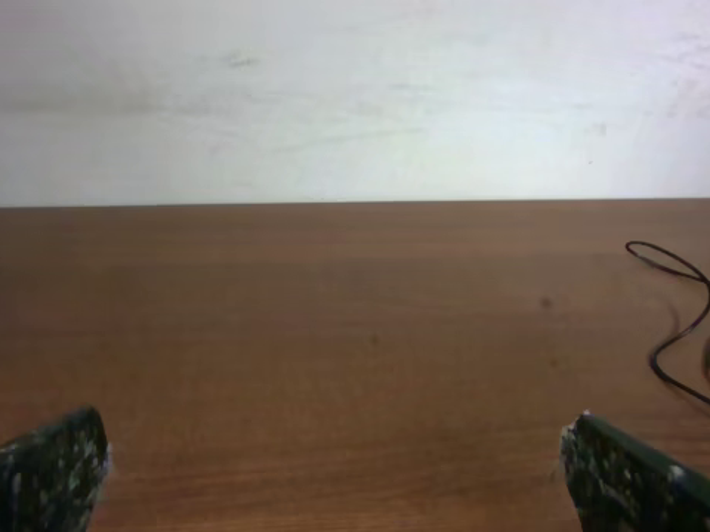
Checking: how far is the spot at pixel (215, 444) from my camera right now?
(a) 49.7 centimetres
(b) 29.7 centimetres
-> b
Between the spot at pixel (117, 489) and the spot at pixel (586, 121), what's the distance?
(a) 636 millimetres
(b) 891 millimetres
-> a
